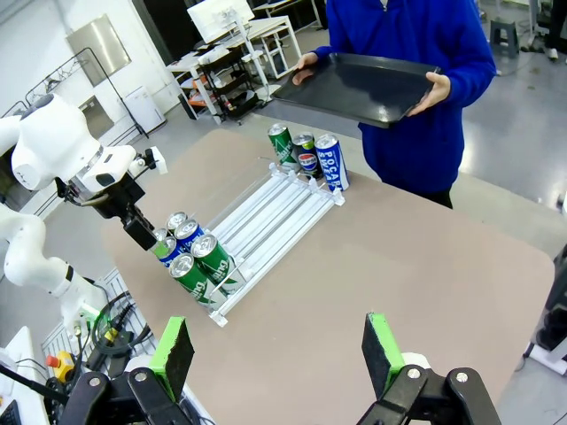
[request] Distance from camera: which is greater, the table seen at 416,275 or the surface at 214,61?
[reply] surface at 214,61
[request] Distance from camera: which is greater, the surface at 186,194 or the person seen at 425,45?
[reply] surface at 186,194
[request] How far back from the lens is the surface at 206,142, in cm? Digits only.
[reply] 115.2
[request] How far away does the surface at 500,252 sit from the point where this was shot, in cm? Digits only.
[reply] 49.4
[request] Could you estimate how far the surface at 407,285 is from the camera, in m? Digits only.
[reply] 0.527
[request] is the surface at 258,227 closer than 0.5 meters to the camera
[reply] no
